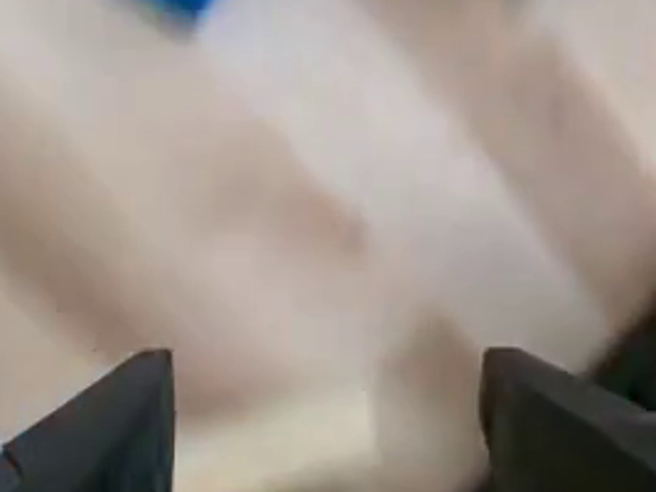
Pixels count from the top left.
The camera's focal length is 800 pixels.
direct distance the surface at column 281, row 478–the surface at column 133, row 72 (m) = 0.132
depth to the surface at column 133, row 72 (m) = 0.223
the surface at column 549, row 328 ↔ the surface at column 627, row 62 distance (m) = 0.093
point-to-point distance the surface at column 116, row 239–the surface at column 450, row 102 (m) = 0.112
